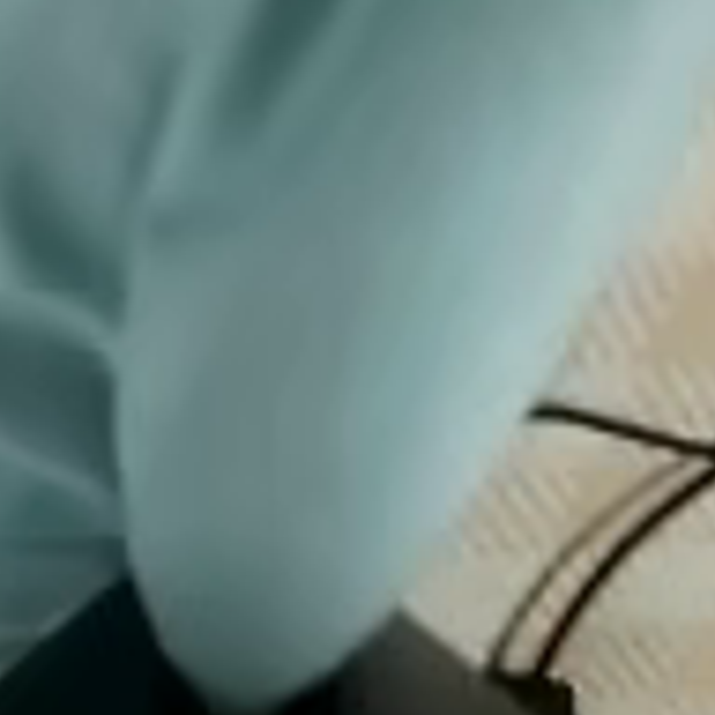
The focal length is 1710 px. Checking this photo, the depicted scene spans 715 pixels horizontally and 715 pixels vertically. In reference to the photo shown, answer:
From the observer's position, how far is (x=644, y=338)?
473 mm

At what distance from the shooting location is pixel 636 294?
0.460 m

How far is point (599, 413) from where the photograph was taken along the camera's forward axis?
0.485 metres

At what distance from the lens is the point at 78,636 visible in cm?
16.4

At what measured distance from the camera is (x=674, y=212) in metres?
0.446

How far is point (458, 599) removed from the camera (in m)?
0.511
